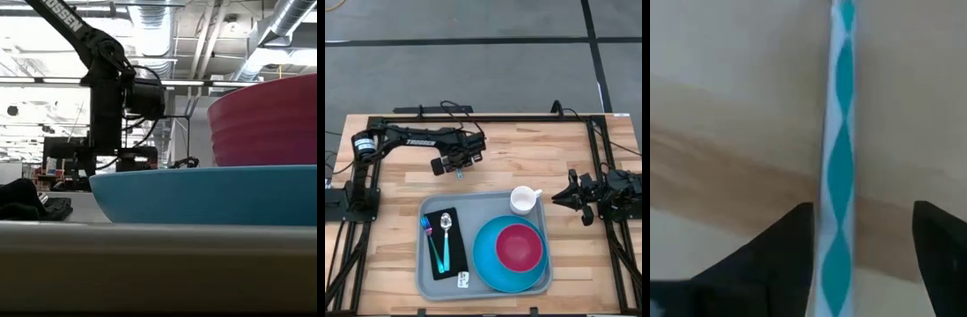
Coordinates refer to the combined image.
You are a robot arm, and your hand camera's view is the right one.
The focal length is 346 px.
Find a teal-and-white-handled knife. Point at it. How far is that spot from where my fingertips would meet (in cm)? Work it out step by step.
Where the fingertips would meet: pixel (867, 217), depth ≈ 11.0 cm
Teal-and-white-handled knife: pixel (841, 177), depth ≈ 13.0 cm
Forward = object depth - fingertip depth = 13.0 - 11.0 = 2.0 cm
Right of the fingertips ≈ -0.8 cm
Down from the fingertips ≈ -1.2 cm
Distance = sqrt(forward^2 + right^2 + down^2) = sqrt(2.0^2 + (-0.8)^2 + (-1.2)^2) = 2.5 cm
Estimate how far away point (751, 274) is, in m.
0.062
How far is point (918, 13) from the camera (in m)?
0.120
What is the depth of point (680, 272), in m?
0.141
